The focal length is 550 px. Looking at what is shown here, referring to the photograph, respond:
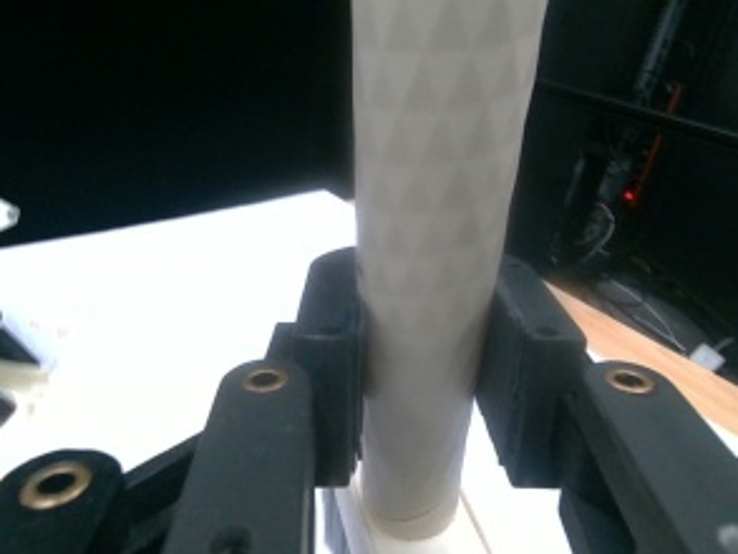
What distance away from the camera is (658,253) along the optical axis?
1867 mm

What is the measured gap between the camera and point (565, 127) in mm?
1456

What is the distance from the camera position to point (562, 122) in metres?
1.445

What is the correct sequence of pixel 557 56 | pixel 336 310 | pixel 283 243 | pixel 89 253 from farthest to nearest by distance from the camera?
pixel 557 56 > pixel 283 243 > pixel 89 253 > pixel 336 310

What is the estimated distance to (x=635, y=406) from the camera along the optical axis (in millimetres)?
65

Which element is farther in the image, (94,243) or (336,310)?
(94,243)

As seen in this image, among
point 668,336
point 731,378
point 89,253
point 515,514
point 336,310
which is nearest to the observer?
point 336,310

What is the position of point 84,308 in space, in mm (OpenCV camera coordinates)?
(-218, 24, 419)

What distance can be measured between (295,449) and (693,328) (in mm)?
1989

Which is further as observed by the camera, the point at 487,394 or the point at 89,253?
the point at 89,253

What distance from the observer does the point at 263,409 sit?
0.214 feet

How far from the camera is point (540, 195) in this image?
155.2 cm

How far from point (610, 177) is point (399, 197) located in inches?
78.10

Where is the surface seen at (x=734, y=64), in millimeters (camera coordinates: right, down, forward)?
(1110, -647, 1647)

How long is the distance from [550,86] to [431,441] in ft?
4.155

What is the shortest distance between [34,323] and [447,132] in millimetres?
417

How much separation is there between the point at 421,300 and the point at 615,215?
2.016 m

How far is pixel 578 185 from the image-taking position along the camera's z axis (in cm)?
177.2

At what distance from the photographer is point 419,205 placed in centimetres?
7.4

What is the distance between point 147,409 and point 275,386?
0.993 feet

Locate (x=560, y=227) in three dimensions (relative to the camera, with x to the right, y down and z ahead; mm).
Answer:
(600, -154, 1712)

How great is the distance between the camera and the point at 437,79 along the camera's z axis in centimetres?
6.5

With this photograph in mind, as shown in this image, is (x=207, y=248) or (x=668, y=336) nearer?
(x=207, y=248)
